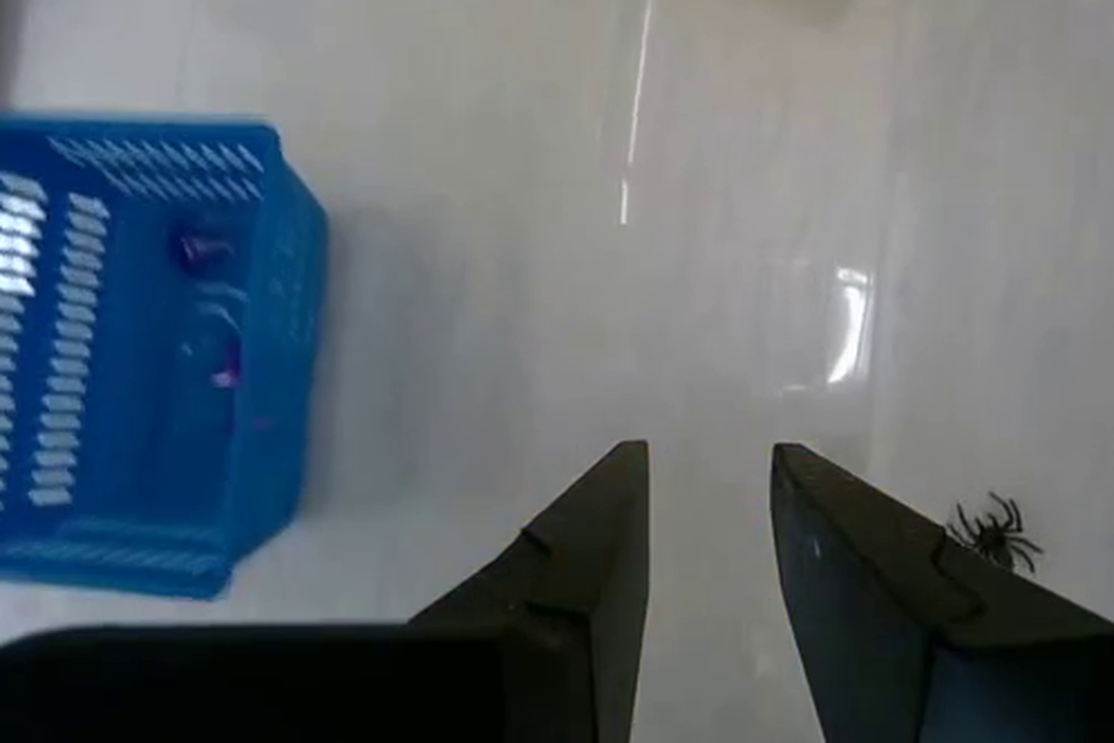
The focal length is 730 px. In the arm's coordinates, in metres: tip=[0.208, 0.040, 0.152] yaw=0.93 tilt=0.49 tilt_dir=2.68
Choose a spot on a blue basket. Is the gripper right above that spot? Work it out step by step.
Blue basket: pixel (130, 258)
Where the gripper would land: (716, 454)
Gap right in the picture ≈ -0.232 m
Gap up in the picture ≈ 0.077 m
Picture right, in the arm's axes = (cos(yaw), sin(yaw)) = (cos(0.93), sin(0.93)) = (0.598, 0.802)
Picture up, in the arm's axes = (-sin(yaw), cos(yaw)) = (-0.802, 0.598)
Move = gap right · picture right + gap up · picture up = -0.232 · (0.598, 0.802) + 0.077 · (-0.802, 0.598) = (-0.200, -0.140) m
New position = tip + move = (0.208, 0.040) + (-0.200, -0.140) = (0.008, -0.100) m
Length of the move = √((-0.200)² + (-0.140)²) = 0.244 m
Lined up (within 0.02 m)? 0.244 ≥ 0.02, so no
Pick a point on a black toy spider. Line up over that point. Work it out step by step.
Black toy spider: pixel (1001, 542)
Where the gripper would land: (716, 454)
Gap right in the picture ≈ 0.100 m
Gap up in the picture ≈ -0.030 m
Picture right, in the arm's axes = (cos(yaw), sin(yaw)) = (cos(0.93), sin(0.93)) = (0.598, 0.802)
Picture up, in the arm's axes = (-sin(yaw), cos(yaw)) = (-0.802, 0.598)
Move = gap right · picture right + gap up · picture up = 0.100 · (0.598, 0.802) + (-0.030) · (-0.802, 0.598) = (0.084, 0.062) m
New position = tip + move = (0.208, 0.040) + (0.084, 0.062) = (0.292, 0.102) m
Length of the move = √(0.084² + 0.062²) = 0.104 m
Lined up already (within 0.02 m)? 0.104 ≥ 0.02, so no
